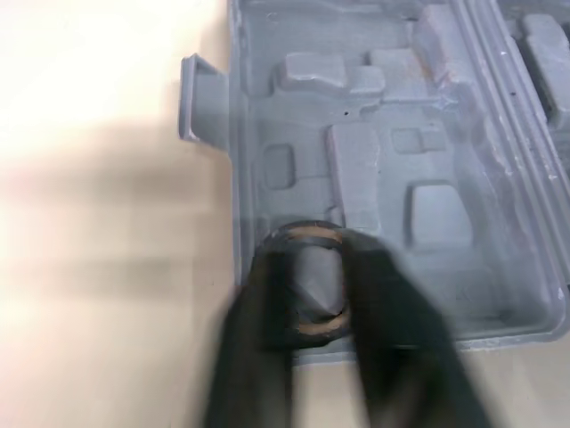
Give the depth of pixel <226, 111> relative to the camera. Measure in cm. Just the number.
14.5
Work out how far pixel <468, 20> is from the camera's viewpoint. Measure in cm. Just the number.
17.7
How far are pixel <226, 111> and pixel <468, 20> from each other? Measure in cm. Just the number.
13.5
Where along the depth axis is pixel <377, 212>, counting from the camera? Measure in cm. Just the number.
14.0
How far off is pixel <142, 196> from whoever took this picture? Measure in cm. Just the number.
14.7
